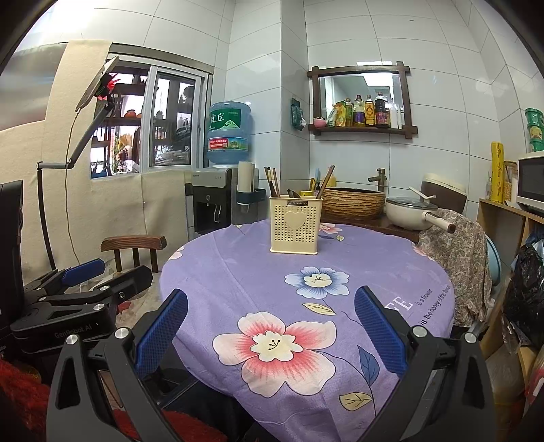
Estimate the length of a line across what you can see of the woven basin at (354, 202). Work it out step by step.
Actual size: about 15.9 cm
Edge pixels: (350, 219), (355, 188)
Size in pixels = sqrt((355 - 350)^2 + (219 - 188)^2) = 31 px
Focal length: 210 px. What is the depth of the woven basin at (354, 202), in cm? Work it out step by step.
Distance = focal length * actual size / size in pixels = 210 * 15.9 / 31 = 107.7 cm
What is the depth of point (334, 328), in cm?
27.6
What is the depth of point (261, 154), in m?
1.25
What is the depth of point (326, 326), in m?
0.28
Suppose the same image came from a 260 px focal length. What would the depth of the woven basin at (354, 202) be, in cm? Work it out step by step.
Distance = focal length * actual size / size in pixels = 260 * 15.9 / 31 = 133.4 cm
